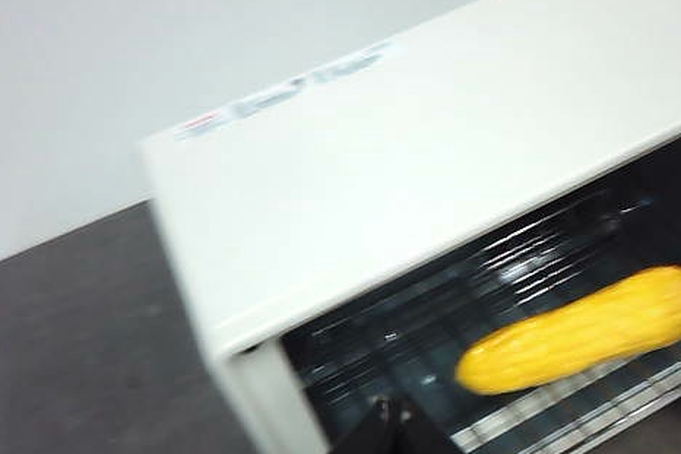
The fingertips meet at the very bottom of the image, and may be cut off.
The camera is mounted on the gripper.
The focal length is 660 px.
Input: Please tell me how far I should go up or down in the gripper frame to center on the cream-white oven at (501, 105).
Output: Up: 3.7 cm
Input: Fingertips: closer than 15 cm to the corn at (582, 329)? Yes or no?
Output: No
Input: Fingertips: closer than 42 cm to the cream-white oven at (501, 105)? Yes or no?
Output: Yes
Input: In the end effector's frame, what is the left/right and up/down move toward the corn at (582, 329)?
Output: Right: 9.5 cm, down: 7.1 cm
